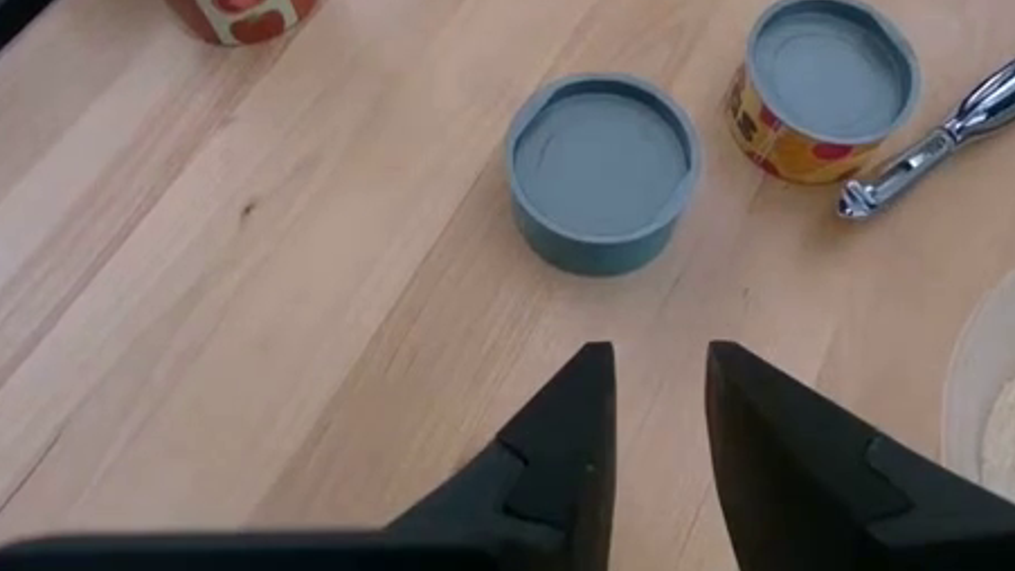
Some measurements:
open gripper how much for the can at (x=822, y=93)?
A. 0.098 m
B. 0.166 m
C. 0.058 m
C.
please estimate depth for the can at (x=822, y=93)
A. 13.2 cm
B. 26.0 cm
B.
